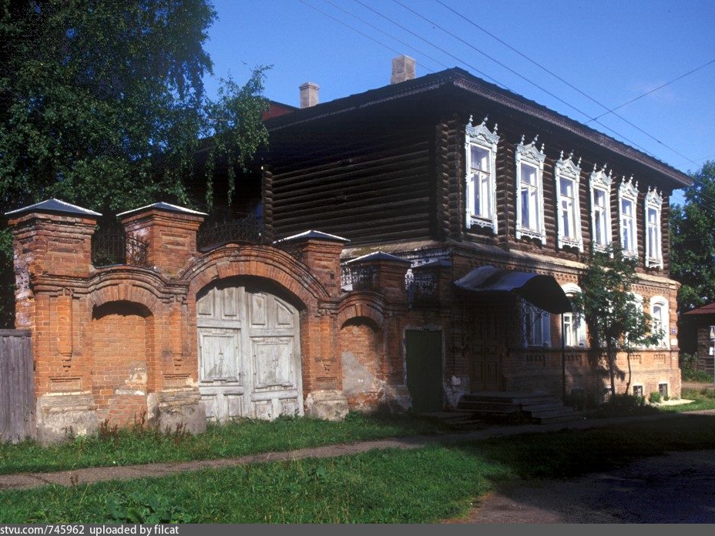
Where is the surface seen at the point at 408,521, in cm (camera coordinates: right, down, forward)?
(49, 244, 767)

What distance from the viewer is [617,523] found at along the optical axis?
7.78 metres

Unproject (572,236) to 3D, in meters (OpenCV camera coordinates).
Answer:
(6.34, -0.94, 23.45)

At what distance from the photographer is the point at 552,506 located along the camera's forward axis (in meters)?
8.75

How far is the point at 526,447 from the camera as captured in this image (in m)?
12.6

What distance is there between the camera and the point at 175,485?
8266 mm

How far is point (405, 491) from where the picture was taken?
8791mm

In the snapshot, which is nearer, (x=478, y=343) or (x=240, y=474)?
(x=240, y=474)

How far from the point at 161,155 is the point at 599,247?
43.7 ft

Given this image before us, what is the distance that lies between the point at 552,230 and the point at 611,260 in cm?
180

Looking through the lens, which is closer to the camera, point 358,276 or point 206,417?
point 206,417

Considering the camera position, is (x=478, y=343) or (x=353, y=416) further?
(x=478, y=343)

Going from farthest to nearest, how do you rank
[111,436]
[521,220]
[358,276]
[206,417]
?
[521,220]
[358,276]
[206,417]
[111,436]

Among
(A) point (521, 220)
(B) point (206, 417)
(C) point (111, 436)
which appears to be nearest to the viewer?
(C) point (111, 436)

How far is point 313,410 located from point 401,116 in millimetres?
8119

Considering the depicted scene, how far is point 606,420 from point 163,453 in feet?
37.0

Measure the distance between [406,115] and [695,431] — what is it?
9.60 m

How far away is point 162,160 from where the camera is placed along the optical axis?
761 inches

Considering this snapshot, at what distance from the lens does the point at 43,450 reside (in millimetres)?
10631

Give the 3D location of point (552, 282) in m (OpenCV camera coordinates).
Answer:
(4.44, 0.33, 18.20)

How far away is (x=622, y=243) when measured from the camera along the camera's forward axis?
25925mm

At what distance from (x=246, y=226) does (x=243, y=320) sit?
70.3 inches

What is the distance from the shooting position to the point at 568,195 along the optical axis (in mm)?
23361
